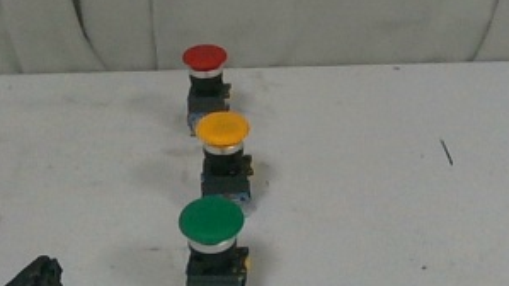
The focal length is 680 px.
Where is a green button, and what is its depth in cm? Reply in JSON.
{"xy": [211, 218], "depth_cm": 40.2}
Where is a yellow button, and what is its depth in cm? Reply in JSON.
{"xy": [223, 128], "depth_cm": 48.6}
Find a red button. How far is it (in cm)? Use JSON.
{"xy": [205, 57], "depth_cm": 57.8}
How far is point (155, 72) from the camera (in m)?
0.711
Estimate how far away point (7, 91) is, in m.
0.685
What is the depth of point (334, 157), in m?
0.579
